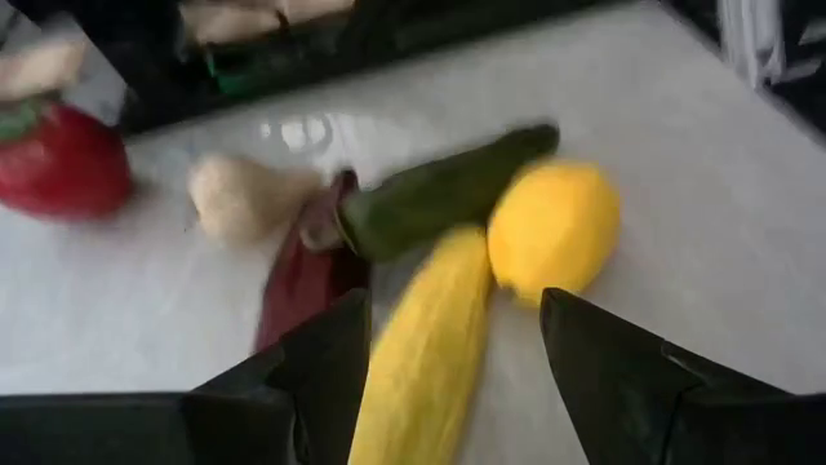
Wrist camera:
Determine how far the end effector tips are from the lemon at (553, 226). In cm, please. Round it. Digits only. 6
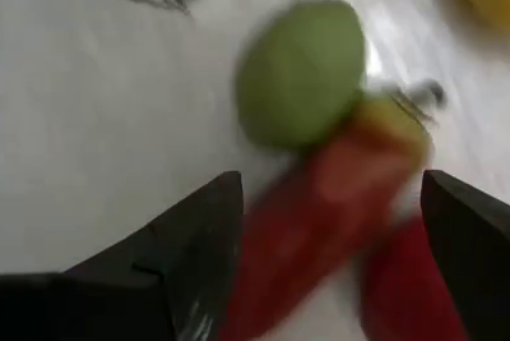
Determine how far the end effector tips are from the long red pepper at (320, 212). In cm, please. Round it. Digits only. 4
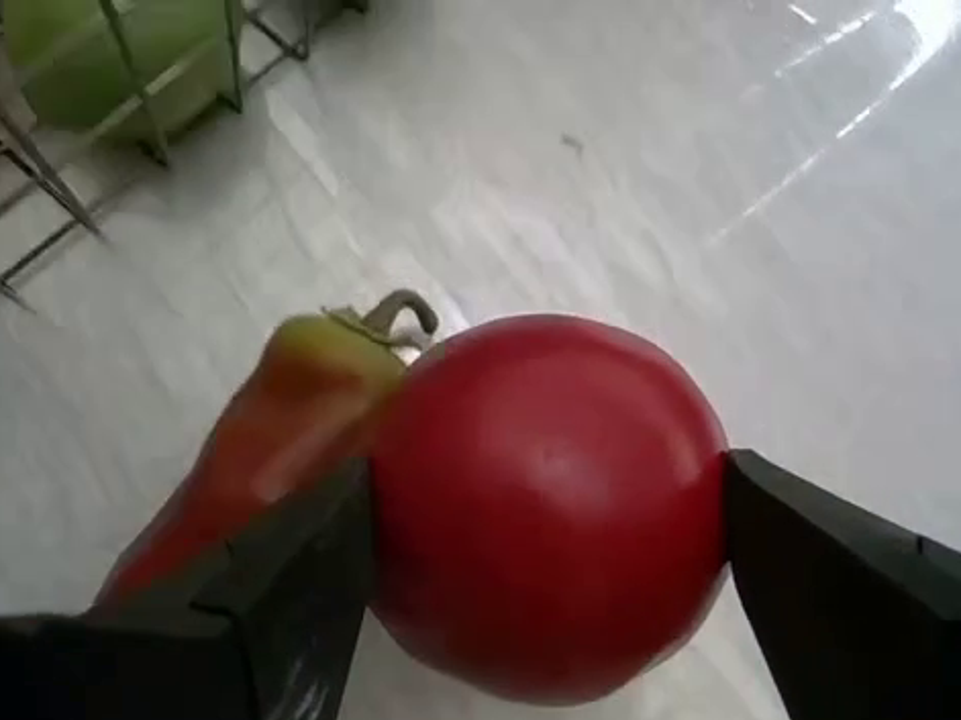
Determine how far the end effector tips are from the reddish pepper at (243, 459). In cm, please. Round it. Digits only. 7
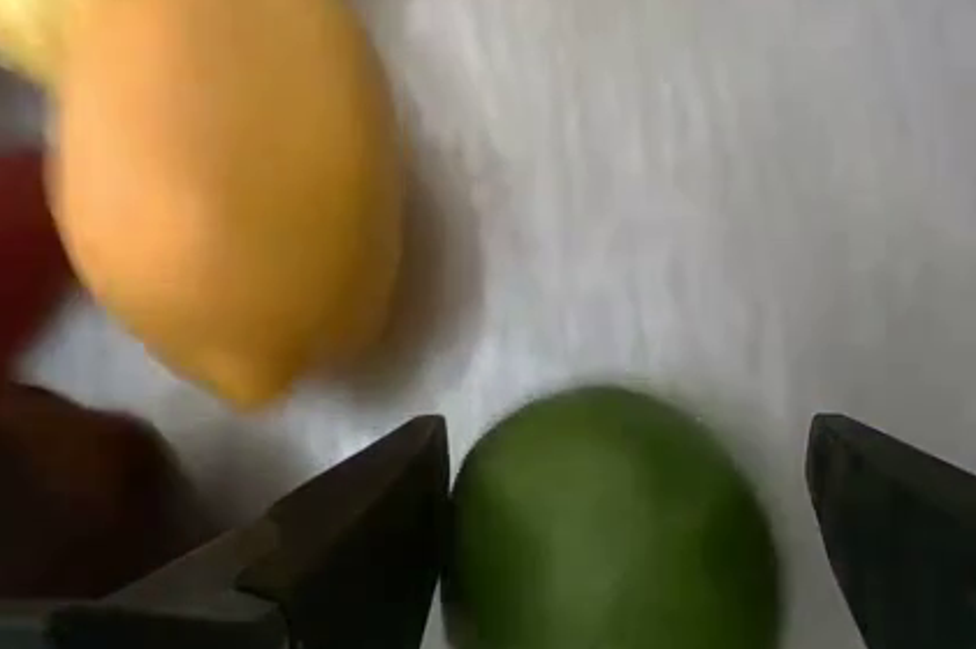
Determine how far the end effector tips are from the matte yellow lemon at (228, 177). In cm, please. Round it. Digits only. 7
